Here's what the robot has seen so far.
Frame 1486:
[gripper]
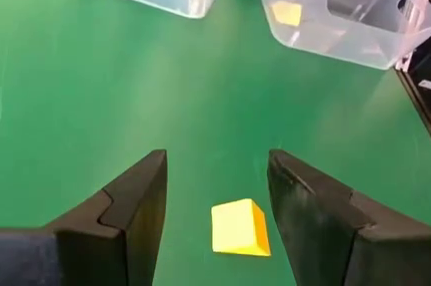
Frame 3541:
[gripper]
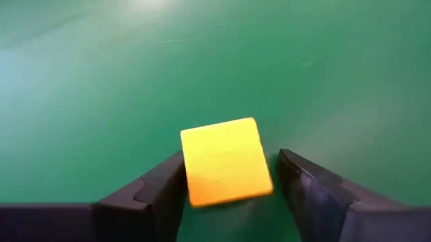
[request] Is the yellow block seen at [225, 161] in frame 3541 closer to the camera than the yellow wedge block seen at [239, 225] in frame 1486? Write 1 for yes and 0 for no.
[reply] 1
